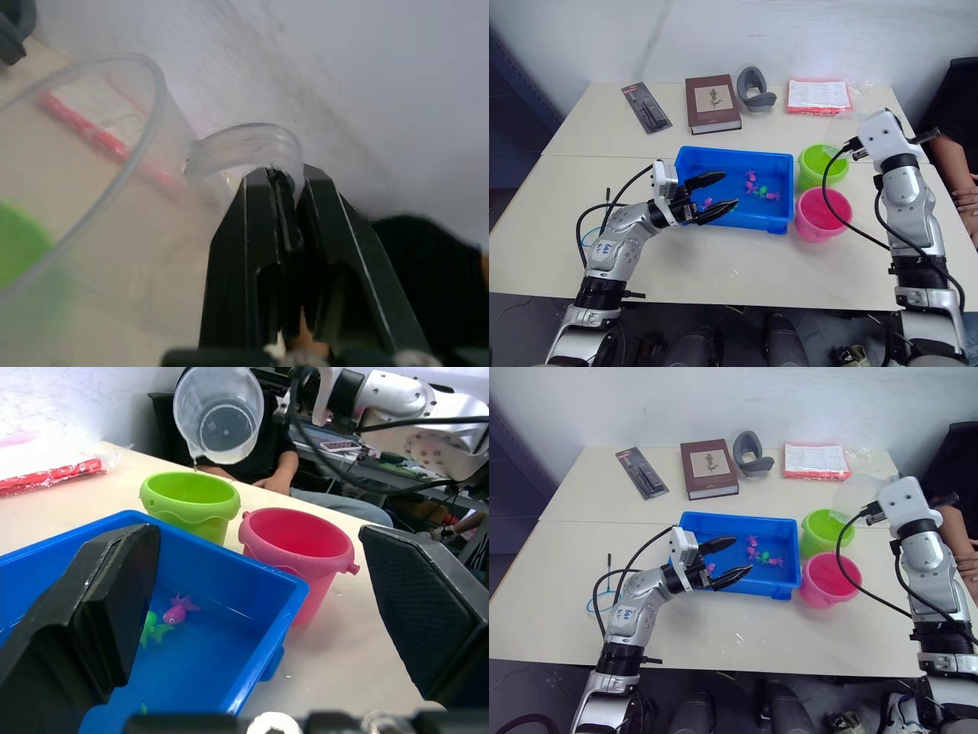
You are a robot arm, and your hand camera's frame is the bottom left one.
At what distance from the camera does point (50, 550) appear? 23.3cm
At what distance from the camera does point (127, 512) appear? 29.2cm
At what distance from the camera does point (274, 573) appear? 24.4cm
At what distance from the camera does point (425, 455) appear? 28.7cm
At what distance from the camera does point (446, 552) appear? 6.9cm
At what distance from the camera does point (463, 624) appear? 5.7cm
